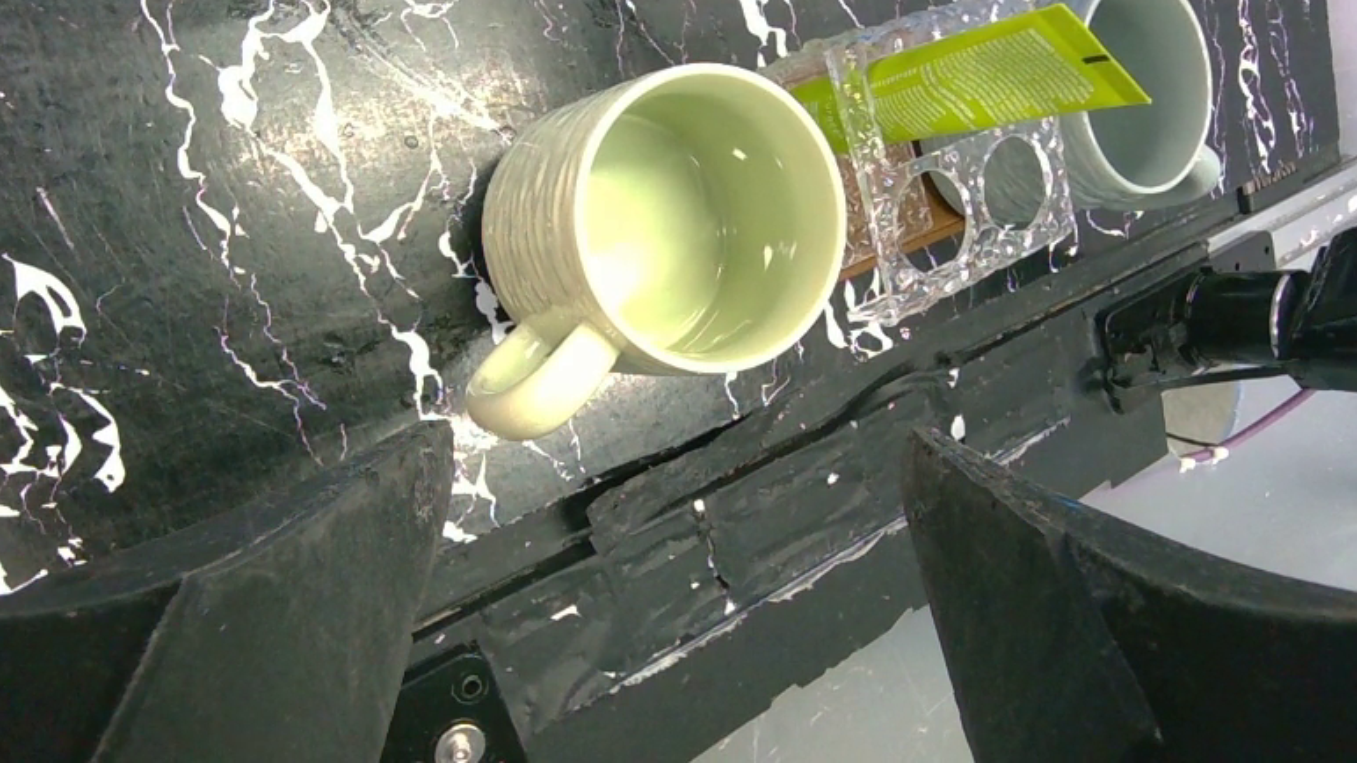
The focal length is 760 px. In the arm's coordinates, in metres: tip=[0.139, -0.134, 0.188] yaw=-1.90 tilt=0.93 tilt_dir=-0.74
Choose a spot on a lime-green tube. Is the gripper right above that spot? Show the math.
Lime-green tube: pixel (965, 69)
Going straight down, the gripper lands at: (556, 399)
Offset right in the image ≈ 0.109 m
Offset up in the image ≈ 0.095 m
Image right, in the arm's axes = (cos(yaw), sin(yaw)) = (cos(-1.90), sin(-1.90)) = (-0.323, -0.946)
Image up, in the arm's axes = (-sin(yaw), cos(yaw)) = (0.946, -0.323)
Move = offset right × image right + offset up × image up = 0.109 × (-0.323, -0.946) + 0.095 × (0.946, -0.323) = (0.055, -0.134) m
Goal = tip + move = (0.139, -0.134) + (0.055, -0.134) = (0.194, -0.268) m
Distance to move = √(0.055² + (-0.134)²) = 0.145 m
Lined up (within 0.02 m)? 0.145 ≥ 0.02, so no
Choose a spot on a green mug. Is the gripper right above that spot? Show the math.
Green mug: pixel (667, 210)
Going straight down, the gripper lands at: (556, 399)
Offset right in the image ≈ 0.066 m
Offset up in the image ≈ 0.064 m
Image right, in the arm's axes = (cos(yaw), sin(yaw)) = (cos(-1.90), sin(-1.90)) = (-0.323, -0.946)
Image up, in the arm's axes = (-sin(yaw), cos(yaw)) = (0.946, -0.323)
Move = offset right × image right + offset up × image up = 0.066 × (-0.323, -0.946) + 0.064 × (0.946, -0.323) = (0.039, -0.083) m
Goal = tip + move = (0.139, -0.134) + (0.039, -0.083) = (0.178, -0.217) m
Distance to move = √(0.039² + (-0.083)²) = 0.092 m
Lined up (within 0.02 m)? 0.092 ≥ 0.02, so no
